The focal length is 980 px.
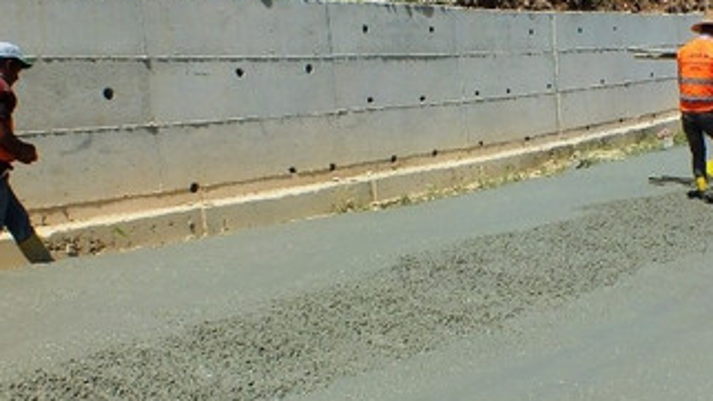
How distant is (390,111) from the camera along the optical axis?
1080cm

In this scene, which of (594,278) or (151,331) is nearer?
(151,331)

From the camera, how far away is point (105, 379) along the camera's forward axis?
4.64 meters

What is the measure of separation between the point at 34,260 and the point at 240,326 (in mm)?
2362

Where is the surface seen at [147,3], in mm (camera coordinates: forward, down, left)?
(8423, -1628, 1700)

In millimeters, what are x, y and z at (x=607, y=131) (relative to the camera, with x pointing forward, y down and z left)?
(14621, -1059, -3845)

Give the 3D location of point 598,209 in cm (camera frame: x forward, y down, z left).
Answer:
(857, 8, -217)

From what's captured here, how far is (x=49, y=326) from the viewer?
552 centimetres

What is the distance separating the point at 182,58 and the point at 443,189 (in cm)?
333

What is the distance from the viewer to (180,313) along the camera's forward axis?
5.72m

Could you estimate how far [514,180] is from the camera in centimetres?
1135

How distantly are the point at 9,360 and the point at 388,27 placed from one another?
668 centimetres

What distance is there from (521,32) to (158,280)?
7729 millimetres

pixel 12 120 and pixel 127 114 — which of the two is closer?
pixel 12 120

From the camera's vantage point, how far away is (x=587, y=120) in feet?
47.3

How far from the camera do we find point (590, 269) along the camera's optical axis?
21.5ft

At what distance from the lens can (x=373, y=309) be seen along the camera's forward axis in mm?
5745

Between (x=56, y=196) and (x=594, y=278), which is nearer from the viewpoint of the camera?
(x=594, y=278)

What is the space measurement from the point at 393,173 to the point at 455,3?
24.2 ft

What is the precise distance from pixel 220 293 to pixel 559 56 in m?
8.76

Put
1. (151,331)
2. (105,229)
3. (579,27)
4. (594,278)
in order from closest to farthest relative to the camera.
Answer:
(151,331), (594,278), (105,229), (579,27)

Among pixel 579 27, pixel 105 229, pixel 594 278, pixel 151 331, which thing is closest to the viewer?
pixel 151 331

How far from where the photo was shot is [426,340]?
5269 millimetres
